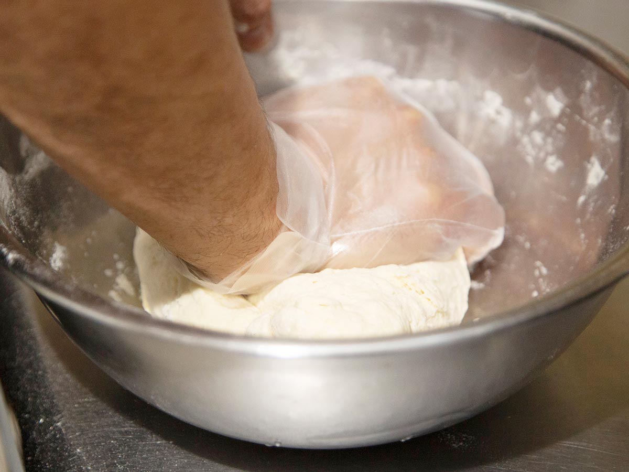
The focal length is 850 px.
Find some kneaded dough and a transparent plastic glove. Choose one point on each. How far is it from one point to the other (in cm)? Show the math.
Kneaded dough: at (312, 299), depth ≈ 45.3 cm
Transparent plastic glove: at (367, 188), depth ≈ 51.9 cm
Offset in the image plane ≈ 7.2 cm
Depth offset = 51.9 − 45.3 = 6.6 cm
Total distance = √(offset in the image plane² + depth offset²) = √(7.2² + 6.6²) = 9.8 cm
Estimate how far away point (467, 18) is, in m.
0.585
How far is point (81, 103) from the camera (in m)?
0.338
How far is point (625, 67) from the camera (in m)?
0.502
